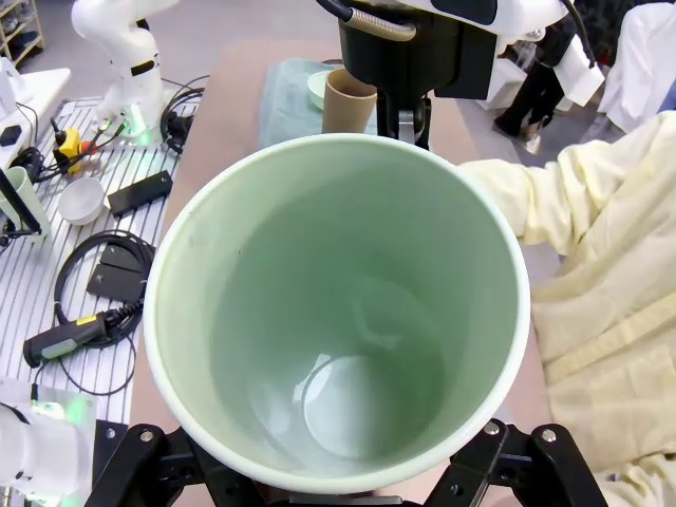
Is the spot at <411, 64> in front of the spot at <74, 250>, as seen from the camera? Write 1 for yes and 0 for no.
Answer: 1
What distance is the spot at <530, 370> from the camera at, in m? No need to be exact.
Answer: 0.52 metres from the camera.
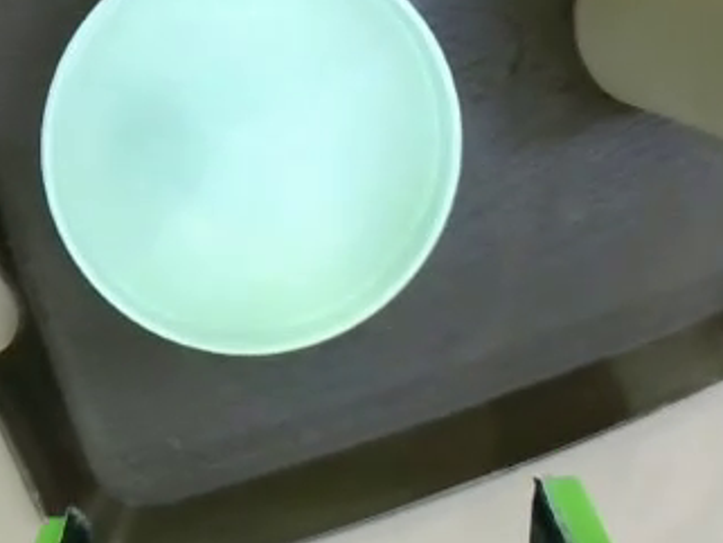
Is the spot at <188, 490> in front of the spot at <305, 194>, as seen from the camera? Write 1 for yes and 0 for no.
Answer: 0
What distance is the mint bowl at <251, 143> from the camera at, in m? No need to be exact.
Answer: 0.25 metres from the camera.
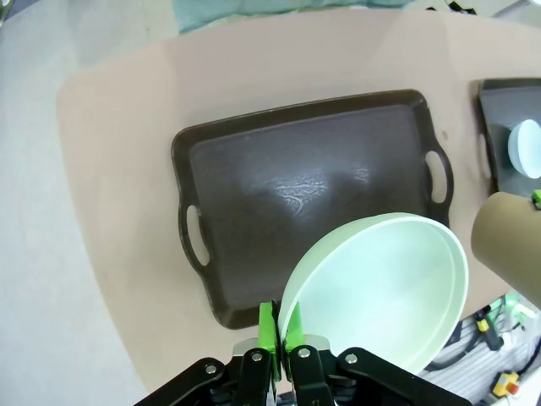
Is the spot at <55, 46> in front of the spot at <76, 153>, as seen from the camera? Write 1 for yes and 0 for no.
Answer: 0
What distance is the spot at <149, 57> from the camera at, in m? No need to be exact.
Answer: 0.37 metres from the camera.
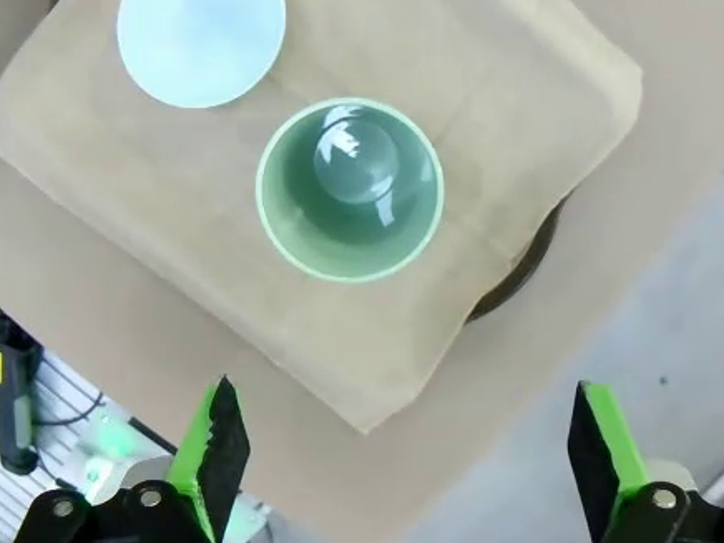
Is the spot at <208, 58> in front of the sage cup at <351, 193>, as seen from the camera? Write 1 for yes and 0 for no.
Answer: 1
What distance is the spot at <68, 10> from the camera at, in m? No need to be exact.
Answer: 0.39 metres from the camera.
